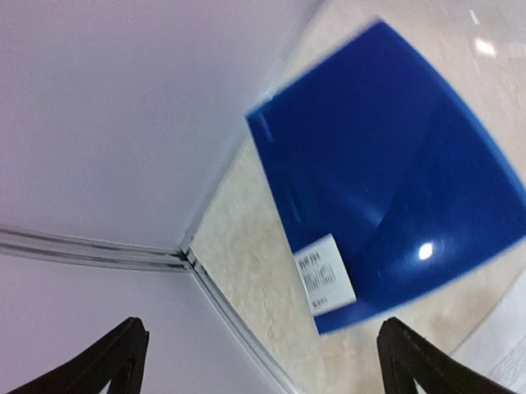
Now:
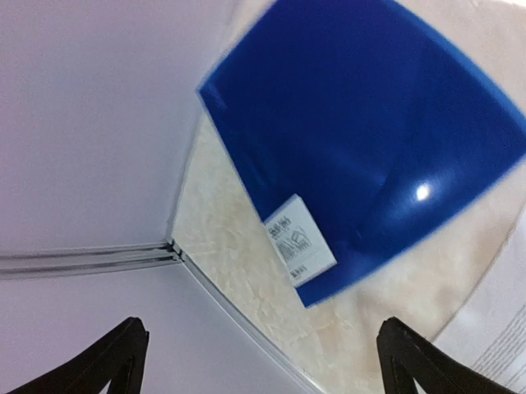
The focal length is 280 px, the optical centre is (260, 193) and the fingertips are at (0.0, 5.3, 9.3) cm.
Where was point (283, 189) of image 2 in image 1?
[316, 227]
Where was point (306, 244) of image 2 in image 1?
[331, 279]
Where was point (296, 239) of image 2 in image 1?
[323, 273]
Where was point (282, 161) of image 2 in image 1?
[321, 202]
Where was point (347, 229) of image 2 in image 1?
[370, 273]
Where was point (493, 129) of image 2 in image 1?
[499, 199]
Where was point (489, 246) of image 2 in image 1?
[485, 304]
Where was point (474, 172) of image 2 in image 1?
[481, 240]
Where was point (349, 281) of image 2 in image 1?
[363, 317]
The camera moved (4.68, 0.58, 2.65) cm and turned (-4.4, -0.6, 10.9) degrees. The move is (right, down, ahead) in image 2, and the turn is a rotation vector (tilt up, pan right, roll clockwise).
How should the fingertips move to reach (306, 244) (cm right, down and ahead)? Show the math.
In image 1: (331, 279)
Lens distortion: too large to triangulate
Depth by eye ≈ 24.8 cm
Right of the camera = (x − centre x) × depth ÷ focal length = (306 − 260) × 24.8 ÷ 280 = 4.1 cm
Down from the camera = (y − centre y) × depth ÷ focal length = (244 − 193) × 24.8 ÷ 280 = 4.5 cm
From the fingertips = (right, down, depth) − fingertips = (4.1, 4.5, 24.8) − (0.0, 5.3, 9.3) = (4.1, -0.8, 15.5) cm
Is that point where the fingertips would close? no
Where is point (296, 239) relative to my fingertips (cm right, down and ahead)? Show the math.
In image 1: (323, 273)
Lens distortion: too large to triangulate
Depth by eye ≈ 25.5 cm
Right of the camera = (x − centre x) × depth ÷ focal length = (296 − 260) × 25.5 ÷ 280 = 3.3 cm
Down from the camera = (y − centre y) × depth ÷ focal length = (239 − 193) × 25.5 ÷ 280 = 4.2 cm
From the fingertips = (right, down, depth) − fingertips = (3.3, 4.2, 25.5) − (0.0, 5.3, 9.3) = (3.3, -1.1, 16.2) cm
Is that point where the fingertips would close? no
